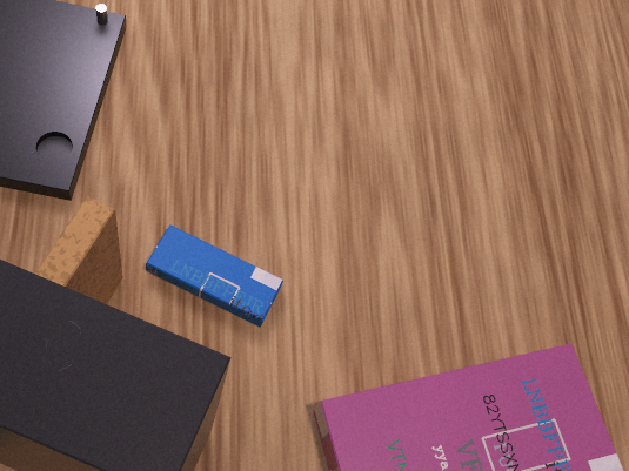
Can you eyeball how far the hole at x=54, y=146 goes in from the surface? 0.2 inches
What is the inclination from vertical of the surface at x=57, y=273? 90°
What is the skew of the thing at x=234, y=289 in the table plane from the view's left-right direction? 24°
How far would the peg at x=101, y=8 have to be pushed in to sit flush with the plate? 0.5 inches
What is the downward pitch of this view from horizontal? 63°
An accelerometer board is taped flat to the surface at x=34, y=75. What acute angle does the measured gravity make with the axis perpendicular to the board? 0°
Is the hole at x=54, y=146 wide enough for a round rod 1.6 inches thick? No
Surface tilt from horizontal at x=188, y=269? 0°
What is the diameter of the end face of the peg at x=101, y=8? 0.3 inches
